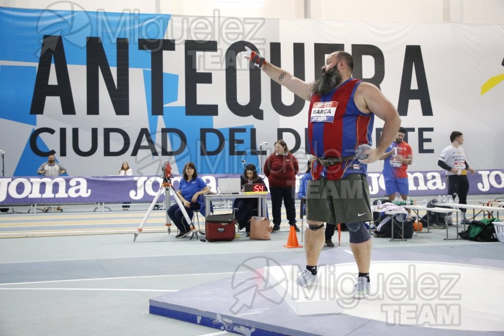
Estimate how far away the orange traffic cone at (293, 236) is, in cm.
651.2
